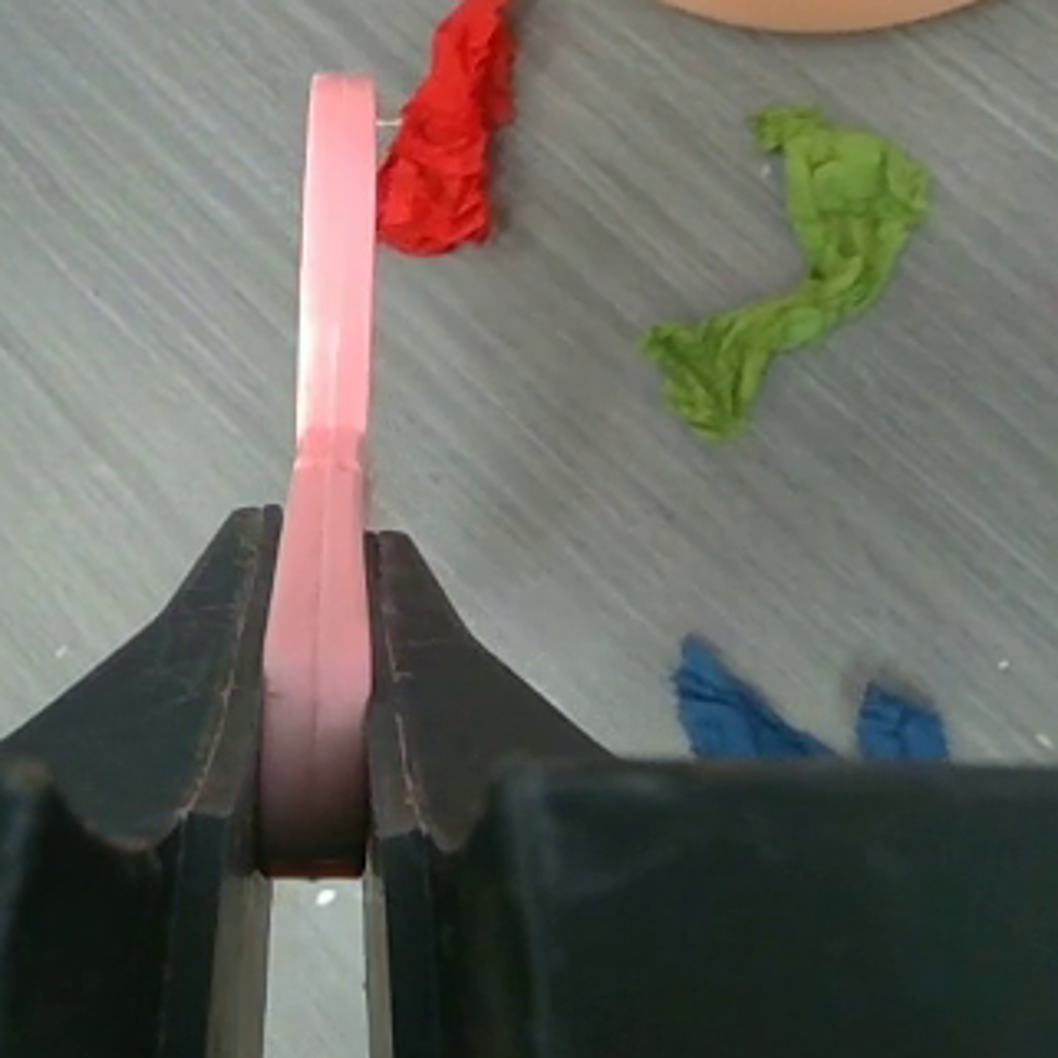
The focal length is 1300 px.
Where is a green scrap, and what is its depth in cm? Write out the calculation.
Position in the image: (855, 189)
Edge pixels: (705, 436), (858, 129)
Apparent span = √((858 - 705)² + (436 - 129)²) = 343 px
Actual span ≈ 9.5 cm
Distance from the camera = focal length · actual span / apparent span = 1300 · 9.5 / 343 = 36.0 cm
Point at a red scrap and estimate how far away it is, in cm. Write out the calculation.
Position in the image: (430, 182)
Edge pixels: (408, 105), (505, 122)
Apparent span = √((505 - 408)² + (122 - 105)²) = 98 px
Actual span ≈ 3.1 cm
Distance from the camera = focal length · actual span / apparent span = 1300 · 3.1 / 98 = 41.1 cm
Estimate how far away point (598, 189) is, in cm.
39.1
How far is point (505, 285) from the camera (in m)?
0.40
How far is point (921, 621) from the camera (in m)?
0.35
